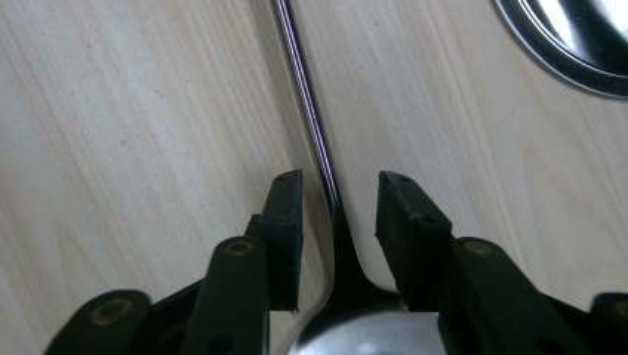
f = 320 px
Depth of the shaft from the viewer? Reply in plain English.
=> In camera coordinates, the shaft has a depth of 12.5 cm.
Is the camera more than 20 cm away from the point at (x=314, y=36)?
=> Nope
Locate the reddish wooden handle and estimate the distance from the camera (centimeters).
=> There isn't a reddish wooden handle in this view.
